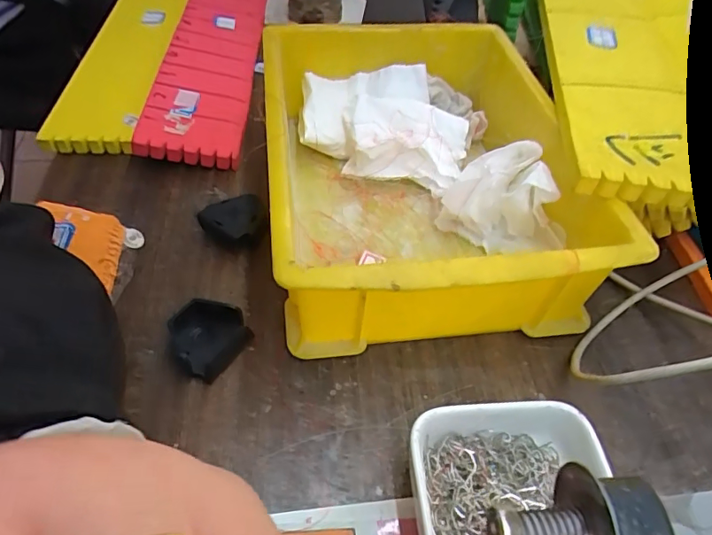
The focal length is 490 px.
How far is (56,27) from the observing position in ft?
2.196

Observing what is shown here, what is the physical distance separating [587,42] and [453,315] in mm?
230

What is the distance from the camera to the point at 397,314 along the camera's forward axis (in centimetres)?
24.4

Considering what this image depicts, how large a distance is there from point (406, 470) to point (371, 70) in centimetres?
29.3

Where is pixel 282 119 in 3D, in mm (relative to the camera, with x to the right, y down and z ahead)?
(-42, -85, 283)

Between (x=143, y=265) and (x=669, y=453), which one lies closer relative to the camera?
(x=669, y=453)

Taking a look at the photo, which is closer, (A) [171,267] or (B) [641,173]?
(B) [641,173]

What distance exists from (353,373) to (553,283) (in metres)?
0.111

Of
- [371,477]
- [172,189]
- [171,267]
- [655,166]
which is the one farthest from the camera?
[172,189]

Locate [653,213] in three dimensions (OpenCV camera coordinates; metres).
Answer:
(0.191, -0.034, 0.317)

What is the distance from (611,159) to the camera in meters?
0.255

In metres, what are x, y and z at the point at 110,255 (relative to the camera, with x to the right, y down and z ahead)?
(-0.147, -0.007, 0.295)

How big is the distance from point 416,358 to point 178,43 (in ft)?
1.158

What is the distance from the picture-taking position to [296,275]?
0.687 ft

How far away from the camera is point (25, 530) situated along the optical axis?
67 millimetres

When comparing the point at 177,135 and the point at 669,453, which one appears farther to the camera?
the point at 177,135

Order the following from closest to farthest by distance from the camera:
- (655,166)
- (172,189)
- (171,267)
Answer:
1. (655,166)
2. (171,267)
3. (172,189)

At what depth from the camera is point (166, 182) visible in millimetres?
355

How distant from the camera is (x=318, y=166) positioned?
364mm

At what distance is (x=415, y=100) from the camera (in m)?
0.363

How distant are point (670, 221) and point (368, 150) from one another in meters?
0.199

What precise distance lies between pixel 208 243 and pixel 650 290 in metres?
0.273

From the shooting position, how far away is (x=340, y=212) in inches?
13.09
